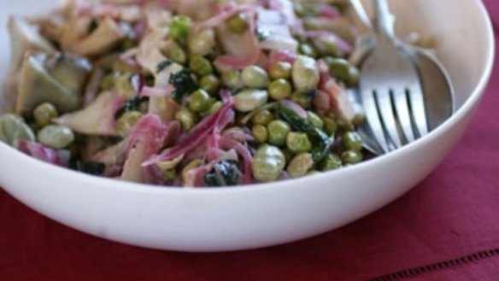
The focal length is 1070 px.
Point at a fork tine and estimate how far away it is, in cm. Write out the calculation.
Pixel: (374, 119)
Edge pixels: (364, 90), (385, 152)
Span in the image = sqrt((385 - 364)^2 + (152 - 90)^2) = 65 px
Real span ≈ 2.8 cm
Depth = focal length * real span / span in the image = 1070 * 2.8 / 65 = 46.1 cm
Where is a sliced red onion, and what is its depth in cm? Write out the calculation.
Pixel: (190, 138)
Edge pixels: (144, 166), (232, 104)
Span in the image = sqrt((232 - 144)^2 + (166 - 104)^2) = 108 px
Real span ≈ 4.3 cm
Depth = focal length * real span / span in the image = 1070 * 4.3 / 108 = 42.6 cm
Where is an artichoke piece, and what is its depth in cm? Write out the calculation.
Pixel: (52, 82)
Edge pixels: (19, 93), (90, 69)
Span in the image = sqrt((90 - 19)^2 + (93 - 69)^2) = 75 px
Real span ≈ 3.3 cm
Depth = focal length * real span / span in the image = 1070 * 3.3 / 75 = 47.1 cm
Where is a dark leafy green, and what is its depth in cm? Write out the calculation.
Pixel: (310, 131)
Edge pixels: (280, 105), (328, 152)
Span in the image = sqrt((328 - 280)^2 + (152 - 105)^2) = 67 px
Real span ≈ 2.7 cm
Depth = focal length * real span / span in the image = 1070 * 2.7 / 67 = 43.1 cm
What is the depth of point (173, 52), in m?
0.463
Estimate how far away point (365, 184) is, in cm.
36.9
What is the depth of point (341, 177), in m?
0.360
